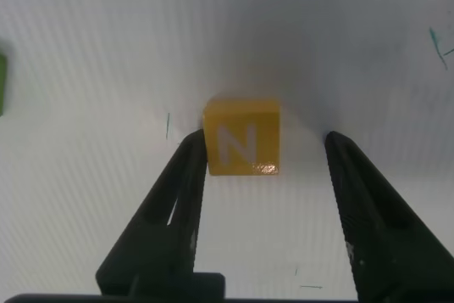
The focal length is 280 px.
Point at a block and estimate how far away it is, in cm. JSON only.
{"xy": [240, 120], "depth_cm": 11.6}
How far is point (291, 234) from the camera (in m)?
0.151
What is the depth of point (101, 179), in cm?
13.9
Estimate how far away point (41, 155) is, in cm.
13.4
